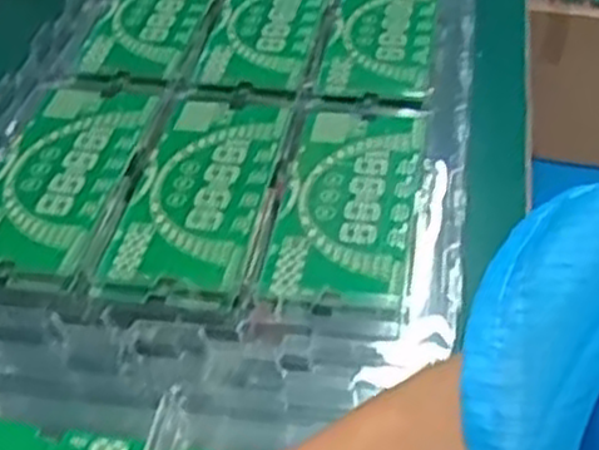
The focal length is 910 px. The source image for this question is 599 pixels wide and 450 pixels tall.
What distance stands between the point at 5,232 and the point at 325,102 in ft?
1.017

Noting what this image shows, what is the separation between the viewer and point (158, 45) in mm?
941

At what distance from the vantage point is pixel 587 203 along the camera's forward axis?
34.3 centimetres

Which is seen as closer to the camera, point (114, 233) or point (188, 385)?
point (188, 385)

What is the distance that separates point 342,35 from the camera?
94.7 centimetres

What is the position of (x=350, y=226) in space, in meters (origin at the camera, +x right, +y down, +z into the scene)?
(0.041, 0.001, 0.741)

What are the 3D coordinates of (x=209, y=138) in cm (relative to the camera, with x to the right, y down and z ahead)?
(-8.0, -7.8, 82.4)

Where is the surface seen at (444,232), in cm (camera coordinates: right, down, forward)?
(11.4, 0.6, 71.4)

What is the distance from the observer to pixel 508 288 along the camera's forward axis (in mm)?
349

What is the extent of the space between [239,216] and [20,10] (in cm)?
58.8

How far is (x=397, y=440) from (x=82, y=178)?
494 millimetres

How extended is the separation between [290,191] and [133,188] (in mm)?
132

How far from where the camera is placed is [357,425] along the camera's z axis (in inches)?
15.03

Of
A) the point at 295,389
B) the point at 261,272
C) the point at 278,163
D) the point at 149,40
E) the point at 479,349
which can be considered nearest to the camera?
the point at 479,349

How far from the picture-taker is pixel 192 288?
70.2 cm

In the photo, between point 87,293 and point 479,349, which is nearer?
point 479,349

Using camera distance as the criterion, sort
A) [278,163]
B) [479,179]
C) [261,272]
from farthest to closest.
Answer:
[479,179], [278,163], [261,272]

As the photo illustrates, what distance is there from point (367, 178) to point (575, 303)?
18.10 inches

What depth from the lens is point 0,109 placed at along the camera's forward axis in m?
0.874

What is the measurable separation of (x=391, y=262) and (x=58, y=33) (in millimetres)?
473

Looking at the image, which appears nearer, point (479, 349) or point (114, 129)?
point (479, 349)

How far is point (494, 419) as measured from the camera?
0.338 m

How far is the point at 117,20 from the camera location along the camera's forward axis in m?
0.978
